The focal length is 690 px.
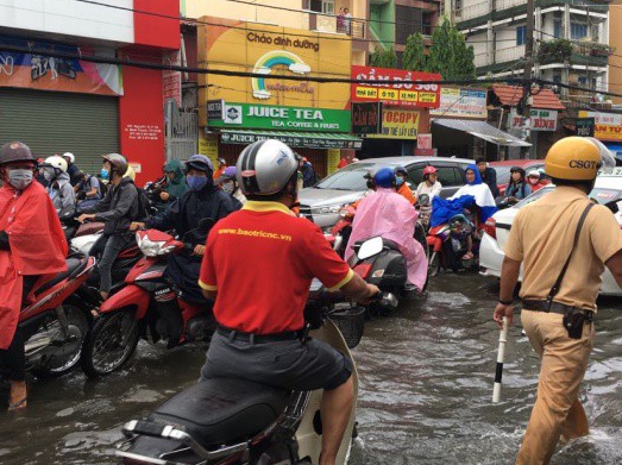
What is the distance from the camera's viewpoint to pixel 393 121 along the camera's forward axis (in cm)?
2585

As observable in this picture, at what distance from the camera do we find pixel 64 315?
5.43m

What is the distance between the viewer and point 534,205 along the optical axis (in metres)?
3.71

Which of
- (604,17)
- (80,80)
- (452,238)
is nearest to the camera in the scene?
(452,238)

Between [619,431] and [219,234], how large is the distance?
314 centimetres

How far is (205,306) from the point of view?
225 inches

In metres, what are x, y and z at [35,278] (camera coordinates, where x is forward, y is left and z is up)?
(4.96, 1.95, -0.33)

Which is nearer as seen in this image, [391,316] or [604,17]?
[391,316]

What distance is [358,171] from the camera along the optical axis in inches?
468

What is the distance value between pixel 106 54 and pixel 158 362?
47.5ft

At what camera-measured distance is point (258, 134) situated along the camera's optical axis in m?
21.8

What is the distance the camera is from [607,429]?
14.7 feet

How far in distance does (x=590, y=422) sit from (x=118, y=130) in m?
16.7

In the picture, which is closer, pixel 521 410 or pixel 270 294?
pixel 270 294

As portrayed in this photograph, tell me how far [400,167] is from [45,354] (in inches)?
277

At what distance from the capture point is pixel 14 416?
4.80 metres

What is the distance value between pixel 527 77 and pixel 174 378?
17.8 meters

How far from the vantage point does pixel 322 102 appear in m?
24.1

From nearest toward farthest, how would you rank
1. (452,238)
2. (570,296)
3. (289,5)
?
(570,296) → (452,238) → (289,5)

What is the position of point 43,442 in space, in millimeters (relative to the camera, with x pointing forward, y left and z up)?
(4369, 1671, -1317)

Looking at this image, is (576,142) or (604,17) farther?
(604,17)

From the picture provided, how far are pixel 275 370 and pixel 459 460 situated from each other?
184 centimetres

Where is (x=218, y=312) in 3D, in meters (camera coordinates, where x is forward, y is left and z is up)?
(2.91, 0.39, -0.34)
